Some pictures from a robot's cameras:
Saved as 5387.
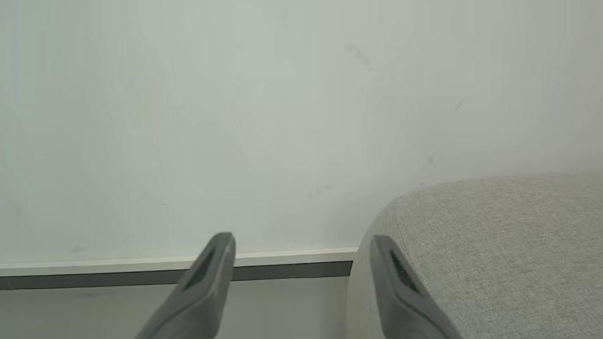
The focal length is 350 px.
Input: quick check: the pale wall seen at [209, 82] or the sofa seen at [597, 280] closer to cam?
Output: Measured from the camera, the closer of the pale wall seen at [209, 82] and the sofa seen at [597, 280] is the sofa.
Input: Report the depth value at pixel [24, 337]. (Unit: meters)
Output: From the viewpoint of this photo, pixel [24, 337] is 0.606 m away.
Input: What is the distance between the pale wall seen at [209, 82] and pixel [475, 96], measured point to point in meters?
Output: Measured point to point, the pale wall seen at [209, 82] and pixel [475, 96] are 0.414 m apart.
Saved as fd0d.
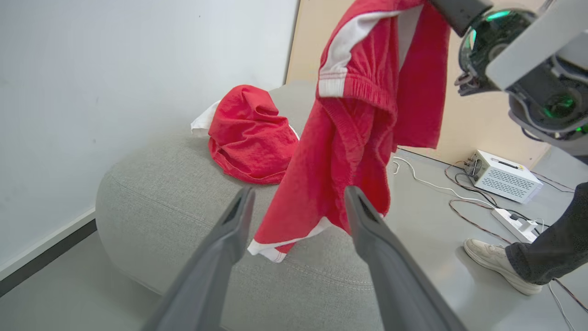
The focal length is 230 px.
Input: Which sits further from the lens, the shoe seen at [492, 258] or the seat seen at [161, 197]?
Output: Looking at the seat seen at [161, 197] and the shoe seen at [492, 258], the one further back is the shoe.
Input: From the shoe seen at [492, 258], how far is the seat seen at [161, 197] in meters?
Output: As the crow flies, the shoe seen at [492, 258] to the seat seen at [161, 197] is 1.085 m.
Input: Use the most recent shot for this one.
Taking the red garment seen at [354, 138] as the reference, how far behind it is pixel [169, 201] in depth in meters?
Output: The depth gap between the red garment seen at [354, 138] and the farther pixel [169, 201] is 0.163 m.
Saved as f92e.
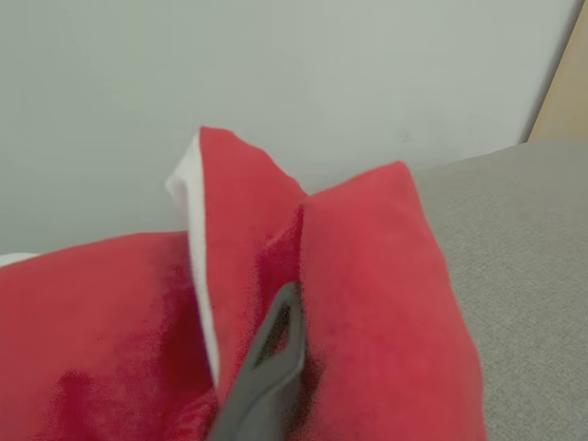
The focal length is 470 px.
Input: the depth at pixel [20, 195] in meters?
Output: Looking through the camera, pixel [20, 195] is about 0.495 m away.
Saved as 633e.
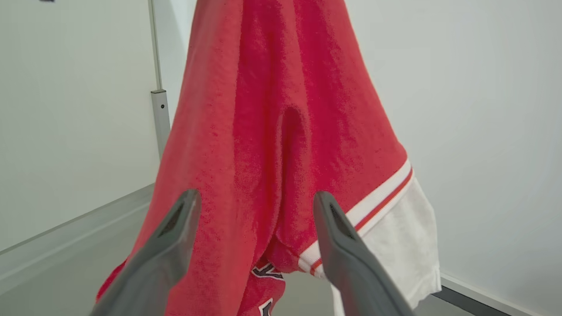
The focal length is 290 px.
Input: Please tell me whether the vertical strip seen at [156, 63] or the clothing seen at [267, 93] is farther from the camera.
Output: Of the vertical strip seen at [156, 63] and the clothing seen at [267, 93], the more distant from the viewpoint is the vertical strip.
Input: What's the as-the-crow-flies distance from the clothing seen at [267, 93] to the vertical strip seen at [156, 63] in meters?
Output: Taking depth into account, the clothing seen at [267, 93] and the vertical strip seen at [156, 63] are 0.779 m apart.
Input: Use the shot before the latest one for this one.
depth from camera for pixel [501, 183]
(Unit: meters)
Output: Looking through the camera, pixel [501, 183] is about 0.459 m away.
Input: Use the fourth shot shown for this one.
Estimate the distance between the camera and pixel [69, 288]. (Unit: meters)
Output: The range from the camera to pixel [69, 288] is 0.524 m.
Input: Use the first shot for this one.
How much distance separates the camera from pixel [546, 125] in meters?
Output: From where the picture was taken, pixel [546, 125] is about 0.573 m away.
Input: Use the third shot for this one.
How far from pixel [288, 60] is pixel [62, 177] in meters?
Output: Between pixel [62, 177] and pixel [288, 60], the distance is 0.303 m.
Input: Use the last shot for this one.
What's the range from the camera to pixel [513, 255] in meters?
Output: Seen from the camera, pixel [513, 255] lies at a depth of 0.585 m.
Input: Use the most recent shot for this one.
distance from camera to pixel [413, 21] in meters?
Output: Measured from the camera, pixel [413, 21] is 0.571 m away.
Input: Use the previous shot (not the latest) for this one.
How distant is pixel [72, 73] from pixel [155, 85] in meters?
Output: The estimated distance from pixel [72, 73] to pixel [155, 85] is 0.083 m.
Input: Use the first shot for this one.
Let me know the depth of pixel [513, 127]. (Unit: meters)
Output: The distance between the camera and pixel [513, 127] comes out to 0.576 m.
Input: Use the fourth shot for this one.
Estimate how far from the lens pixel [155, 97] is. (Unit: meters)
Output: The scene depth at pixel [155, 97] is 0.835 m.
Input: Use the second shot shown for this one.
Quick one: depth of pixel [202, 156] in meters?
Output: The distance between the lens and pixel [202, 156] is 0.427 m.
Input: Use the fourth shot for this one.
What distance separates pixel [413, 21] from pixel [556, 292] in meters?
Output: The distance separating pixel [413, 21] and pixel [556, 292] is roughly 0.603 m.
